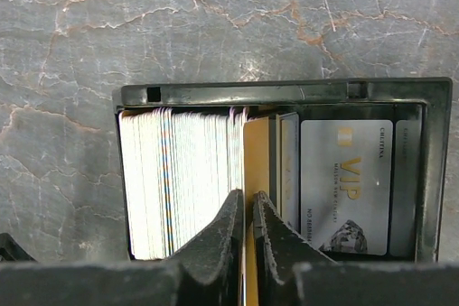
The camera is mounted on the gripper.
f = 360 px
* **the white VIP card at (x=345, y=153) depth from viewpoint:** 20.6 centimetres
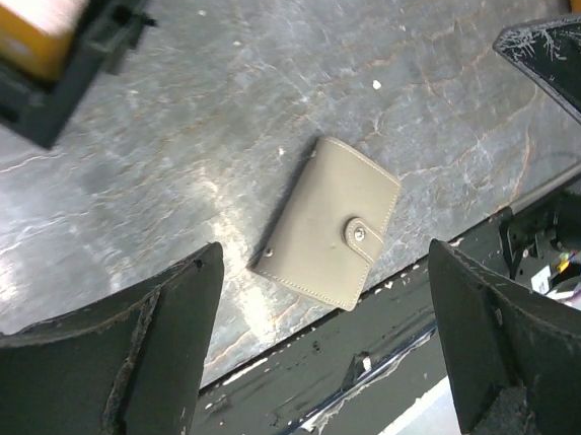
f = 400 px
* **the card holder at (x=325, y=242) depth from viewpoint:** 27.7 centimetres
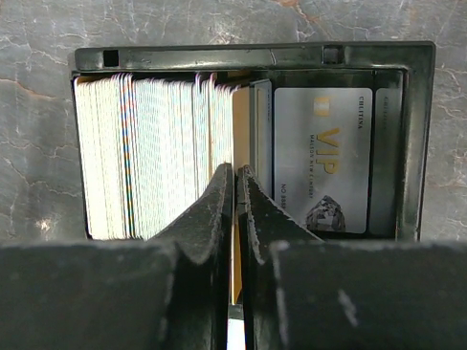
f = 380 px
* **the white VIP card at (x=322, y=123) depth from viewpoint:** 20.5 centimetres
